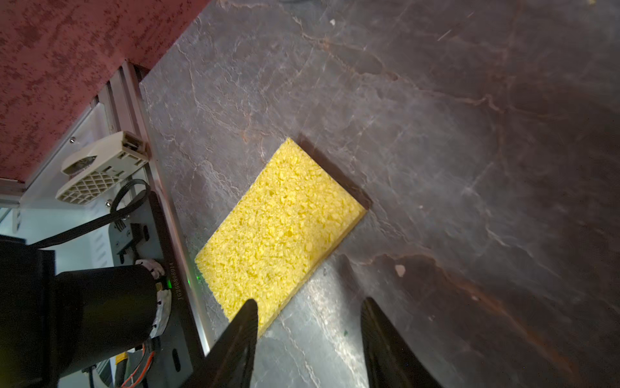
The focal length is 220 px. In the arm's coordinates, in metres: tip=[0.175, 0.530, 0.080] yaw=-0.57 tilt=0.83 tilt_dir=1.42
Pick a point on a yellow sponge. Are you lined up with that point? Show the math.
Yellow sponge: pixel (295, 213)
Spot straight below the gripper: (337, 292)
Offset right in the picture ≈ -0.023 m
Offset up in the picture ≈ 0.048 m
Picture right, in the arm's axes = (cos(yaw), sin(yaw)) = (cos(-0.57), sin(-0.57)) = (0.842, -0.540)
Picture up, in the arm's axes = (-sin(yaw), cos(yaw)) = (0.540, 0.842)
Move = offset right × picture right + offset up × picture up = -0.023 × (0.842, -0.540) + 0.048 × (0.540, 0.842) = (0.007, 0.053) m
Target = tip + move = (0.175, 0.530) + (0.007, 0.053) = (0.182, 0.583) m
Length of the move = √(0.007² + 0.053²) = 0.053 m
Lined up (within 0.02 m)? 0.053 ≥ 0.02, so no
